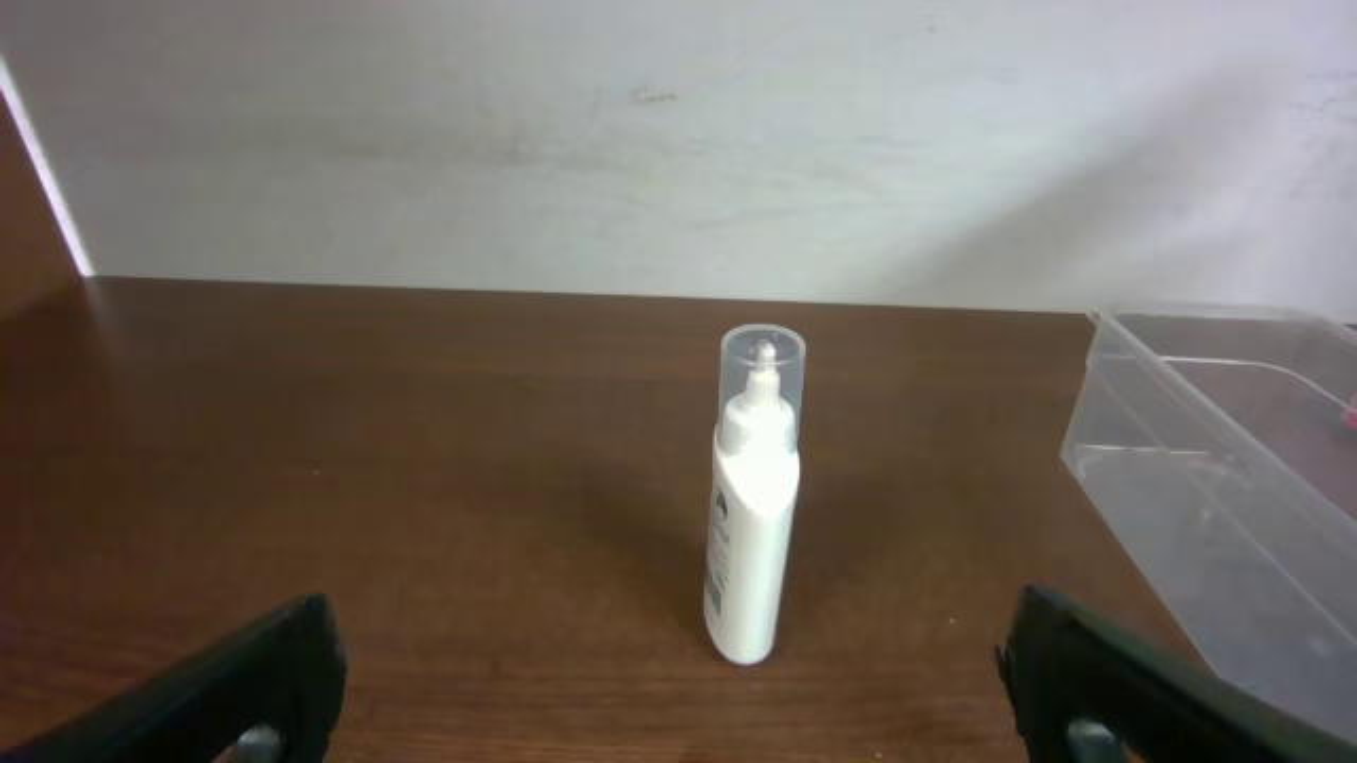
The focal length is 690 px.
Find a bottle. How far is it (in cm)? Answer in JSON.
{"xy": [755, 463], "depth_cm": 24.5}
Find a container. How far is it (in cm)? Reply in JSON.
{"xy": [1209, 452], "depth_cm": 29.0}
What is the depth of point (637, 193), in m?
0.578
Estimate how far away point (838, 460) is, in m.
0.417
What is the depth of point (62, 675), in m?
0.274
